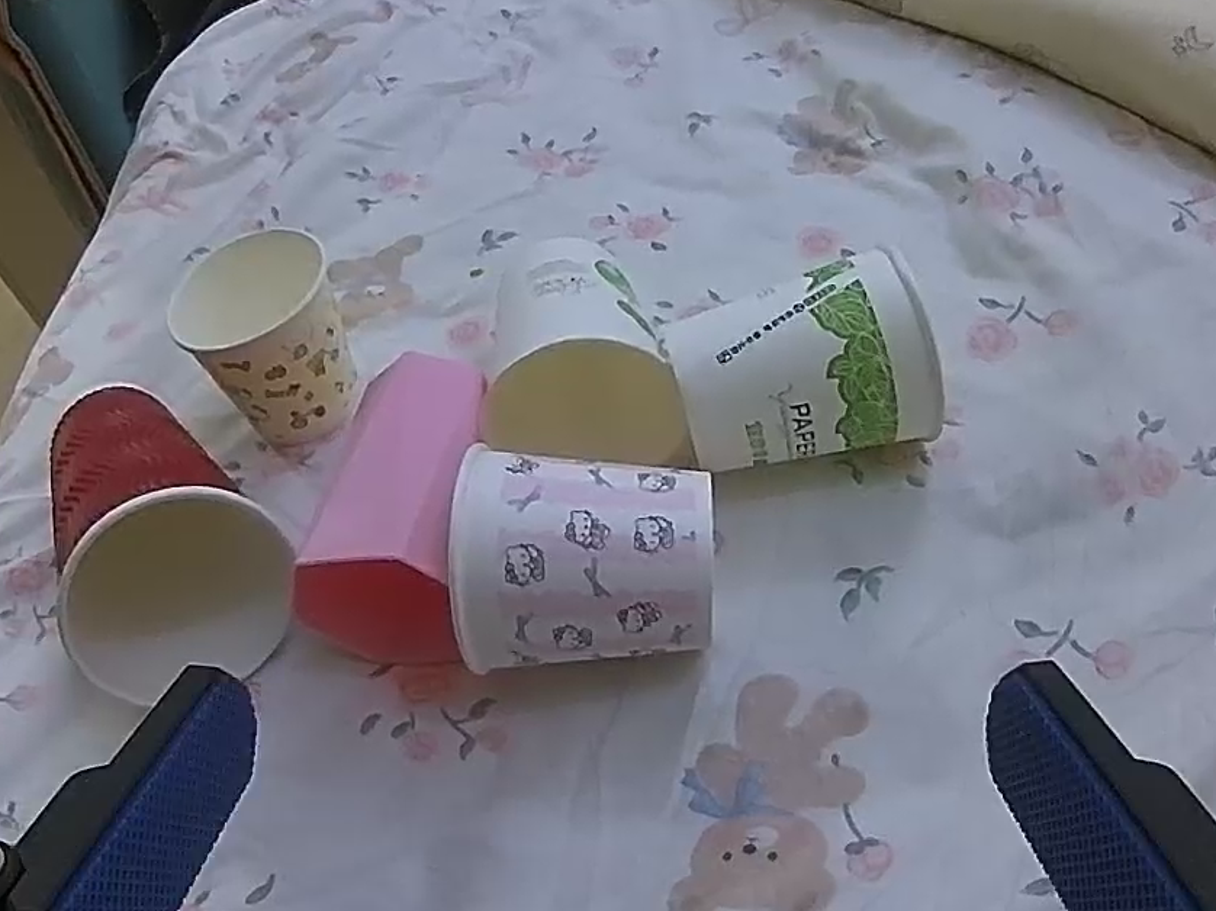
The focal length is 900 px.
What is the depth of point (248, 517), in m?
0.273
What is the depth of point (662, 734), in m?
0.258
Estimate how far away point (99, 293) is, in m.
0.448
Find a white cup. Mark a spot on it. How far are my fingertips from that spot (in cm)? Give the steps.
Where the fingertips would meet: pixel (627, 662), depth ≈ 12.9 cm
White cup: pixel (813, 366), depth ≈ 27.5 cm
Ahead = object depth - fingertip depth = 27.5 - 12.9 = 14.6 cm
Right of the fingertips ≈ 5.9 cm
Down from the fingertips ≈ -5.2 cm
Distance = sqrt(ahead^2 + right^2 + down^2) = sqrt(14.6^2 + 5.9^2 + (-5.2)^2) = 16.6 cm
